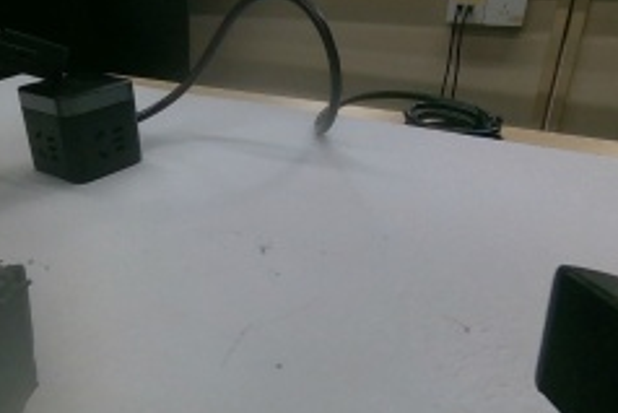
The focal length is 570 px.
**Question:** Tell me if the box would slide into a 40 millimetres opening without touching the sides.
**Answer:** no

